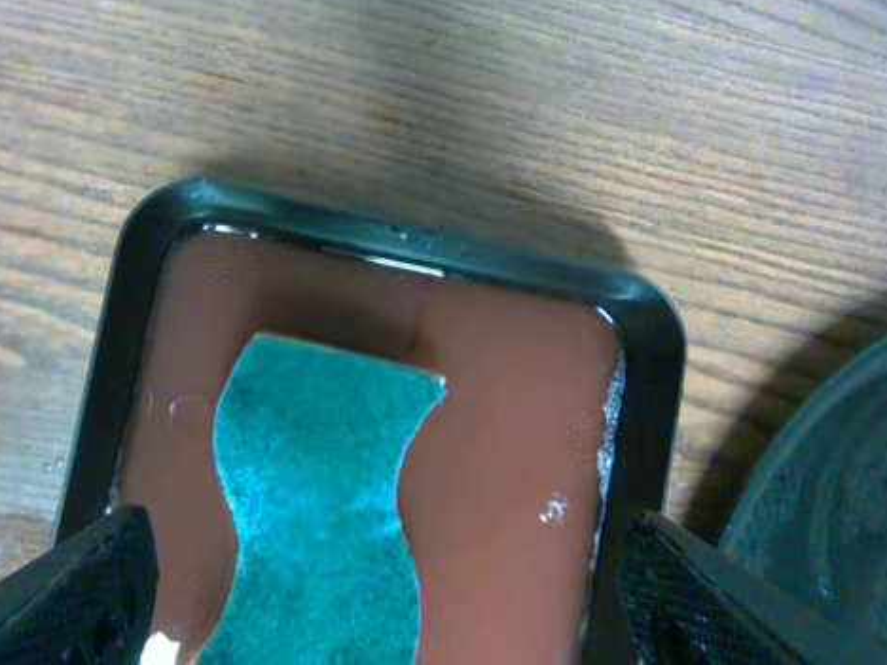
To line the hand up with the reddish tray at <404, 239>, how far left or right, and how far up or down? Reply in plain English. Getting the TCP in line with the reddish tray at <404, 239> takes 0.5 cm right and 0.5 cm up.
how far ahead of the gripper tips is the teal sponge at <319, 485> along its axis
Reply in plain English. Along where the gripper points, the separation between its tips and the teal sponge at <319, 485> is 8.4 cm.
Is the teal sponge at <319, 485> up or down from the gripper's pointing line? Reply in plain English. To aim directly at the teal sponge at <319, 485>, the end effector must shift, in its own frame, down.
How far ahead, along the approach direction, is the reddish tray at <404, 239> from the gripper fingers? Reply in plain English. Looking down the gripper's axis, the fingertips are behind the reddish tray at <404, 239> by 13.2 cm.
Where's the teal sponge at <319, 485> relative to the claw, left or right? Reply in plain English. Relative to the end effector, the teal sponge at <319, 485> falls on the left.
